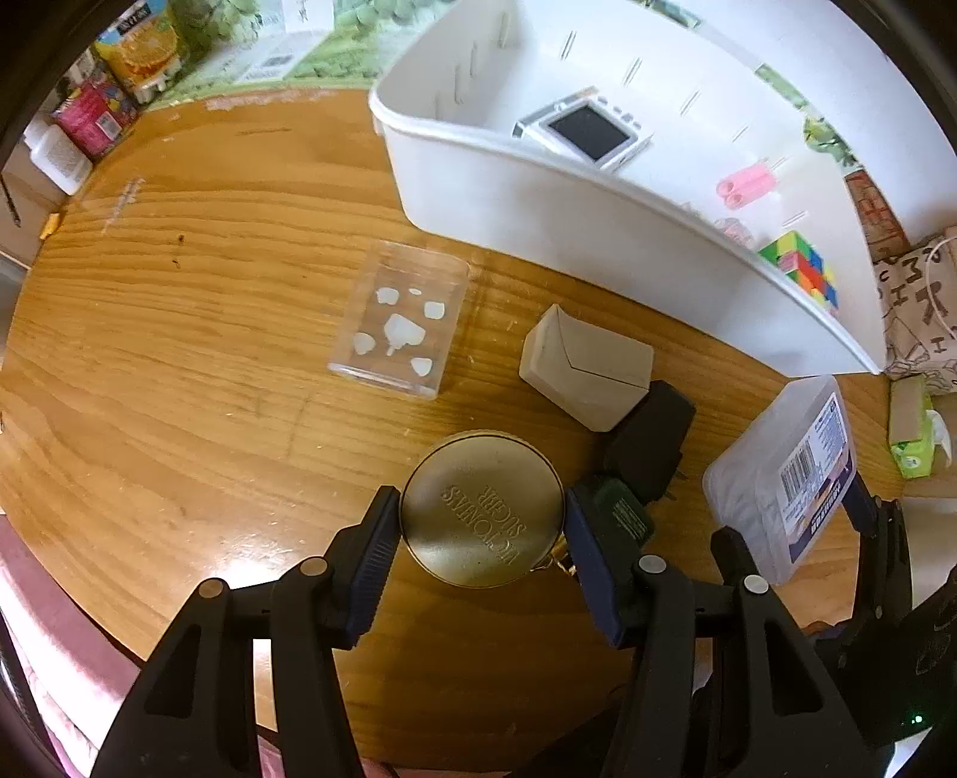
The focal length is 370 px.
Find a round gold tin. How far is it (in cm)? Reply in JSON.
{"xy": [482, 507], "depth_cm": 10.6}
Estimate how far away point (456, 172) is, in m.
0.113
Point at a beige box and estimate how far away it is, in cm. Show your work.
Location: (587, 374)
Endpoints: (565, 412), (602, 328)
Span in the image = sqrt((602 - 565)^2 + (412 - 328)^2) = 92 px
Physical span ≈ 4.1 cm
Distance from the camera = focal length * physical span / span in the image = 370 * 4.1 / 92 = 16.5 cm
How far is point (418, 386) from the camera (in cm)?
16.3
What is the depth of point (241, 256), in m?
0.159
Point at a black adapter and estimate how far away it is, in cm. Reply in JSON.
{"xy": [649, 440], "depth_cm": 15.2}
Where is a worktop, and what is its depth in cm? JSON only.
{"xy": [180, 359], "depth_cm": 14.9}
